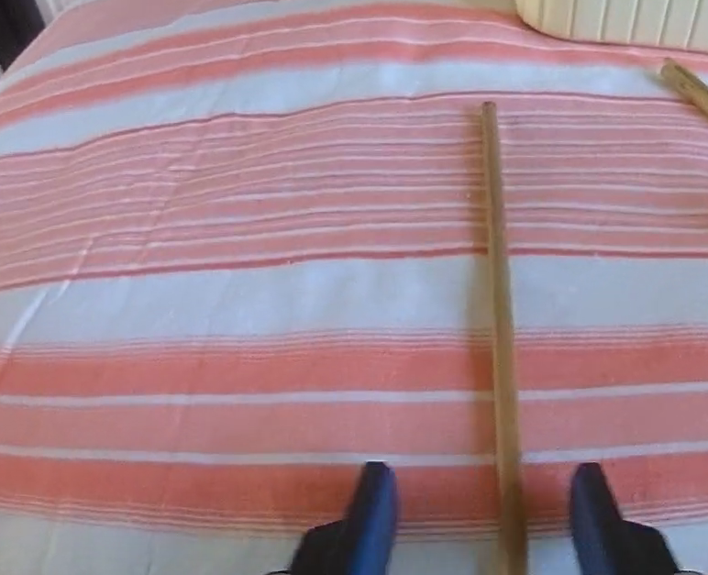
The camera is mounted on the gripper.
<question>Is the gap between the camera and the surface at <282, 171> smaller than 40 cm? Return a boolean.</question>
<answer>true</answer>
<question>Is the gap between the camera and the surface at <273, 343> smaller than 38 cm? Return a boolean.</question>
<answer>true</answer>
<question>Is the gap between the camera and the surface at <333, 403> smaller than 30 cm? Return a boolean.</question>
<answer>true</answer>
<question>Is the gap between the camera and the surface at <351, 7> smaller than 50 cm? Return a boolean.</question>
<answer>true</answer>
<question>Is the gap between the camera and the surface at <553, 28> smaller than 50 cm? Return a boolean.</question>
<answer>true</answer>
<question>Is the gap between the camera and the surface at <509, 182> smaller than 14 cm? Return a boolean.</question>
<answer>false</answer>
